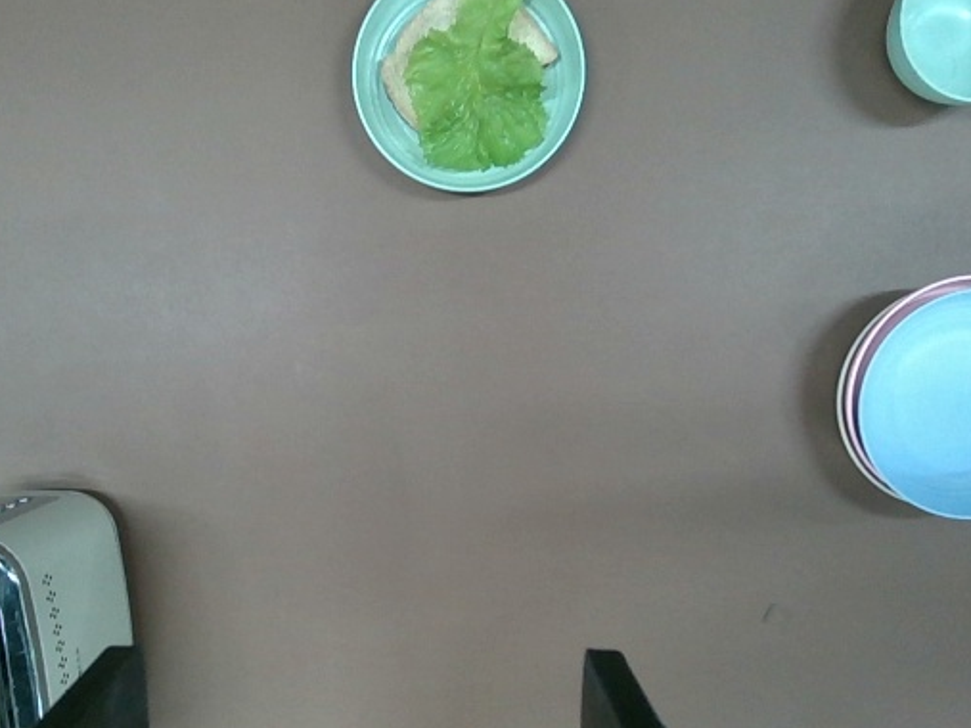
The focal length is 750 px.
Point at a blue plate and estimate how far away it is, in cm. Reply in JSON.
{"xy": [937, 395], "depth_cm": 66.1}
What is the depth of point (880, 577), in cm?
69.0
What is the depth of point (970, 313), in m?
0.650
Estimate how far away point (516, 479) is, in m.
0.687
